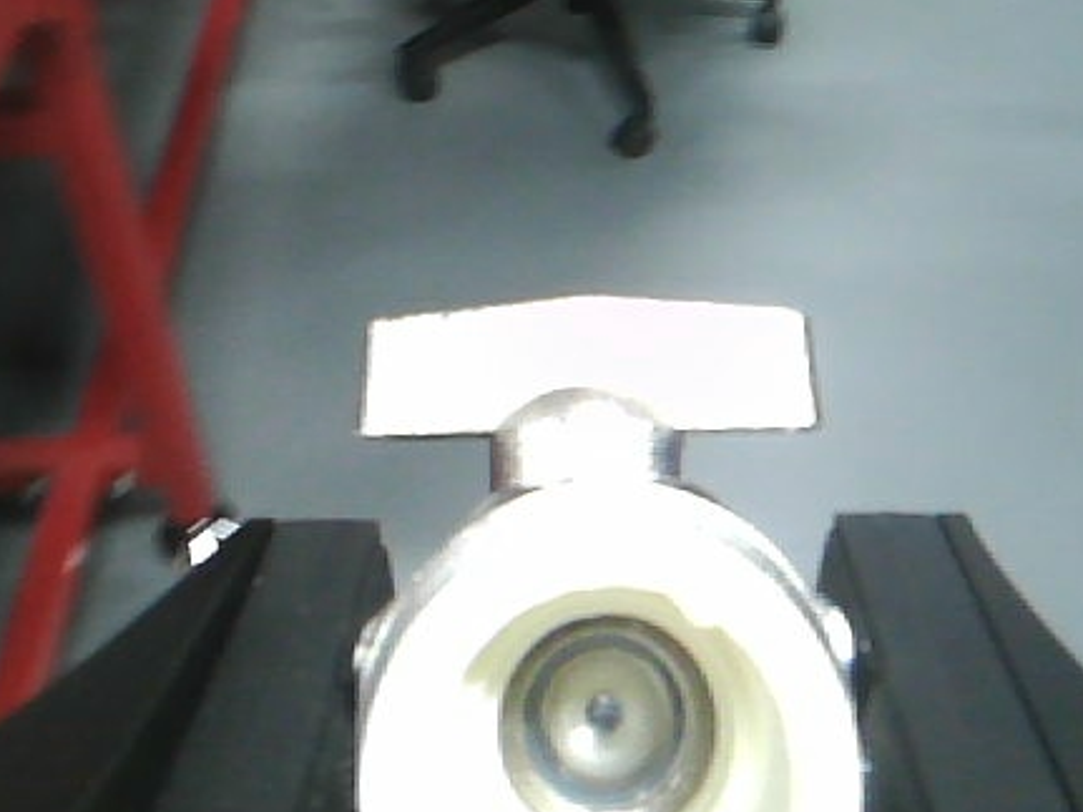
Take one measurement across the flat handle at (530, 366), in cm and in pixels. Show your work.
Actual size ≈ 5.3 cm
Edge pixels: (364, 369), (809, 361)
Size in the image = √((809 - 364)² + (369 - 361)²) = 445 px
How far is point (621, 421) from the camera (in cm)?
12.1
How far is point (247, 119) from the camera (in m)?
1.792
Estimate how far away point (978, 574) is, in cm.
10.0
